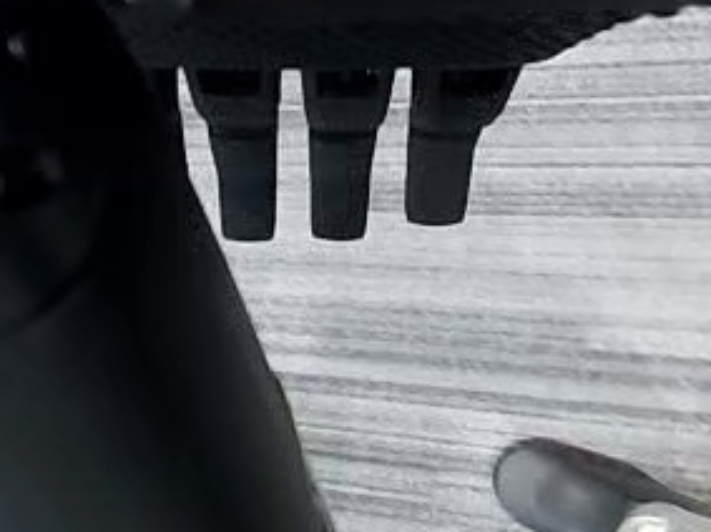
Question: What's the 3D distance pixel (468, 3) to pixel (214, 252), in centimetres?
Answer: Approximately 3.2 centimetres

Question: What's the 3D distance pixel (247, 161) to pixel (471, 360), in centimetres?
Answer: Approximately 47.1 centimetres

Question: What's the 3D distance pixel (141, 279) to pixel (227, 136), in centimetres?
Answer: Approximately 9.9 centimetres

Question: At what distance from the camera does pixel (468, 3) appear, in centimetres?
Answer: Approximately 6.9 centimetres

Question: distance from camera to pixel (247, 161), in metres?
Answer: Approximately 0.166 metres

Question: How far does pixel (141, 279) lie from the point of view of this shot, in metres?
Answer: Approximately 0.059 metres

